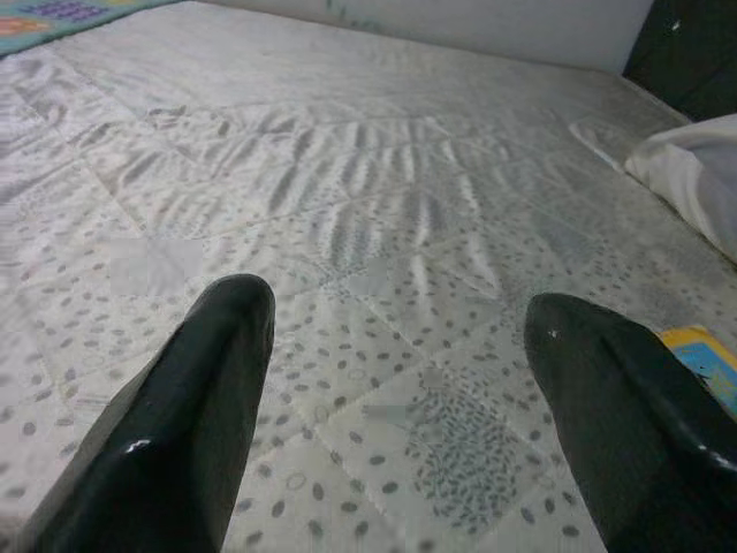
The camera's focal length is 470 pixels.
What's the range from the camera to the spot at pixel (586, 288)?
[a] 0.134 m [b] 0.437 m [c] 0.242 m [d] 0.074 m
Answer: [b] 0.437 m
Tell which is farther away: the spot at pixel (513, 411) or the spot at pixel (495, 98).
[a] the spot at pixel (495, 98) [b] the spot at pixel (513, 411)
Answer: [a] the spot at pixel (495, 98)
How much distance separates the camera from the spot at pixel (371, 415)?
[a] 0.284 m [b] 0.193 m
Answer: [a] 0.284 m
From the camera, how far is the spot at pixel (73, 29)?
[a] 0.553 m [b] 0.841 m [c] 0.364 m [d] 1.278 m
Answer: [b] 0.841 m
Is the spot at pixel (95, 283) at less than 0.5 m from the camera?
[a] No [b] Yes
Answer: [b] Yes
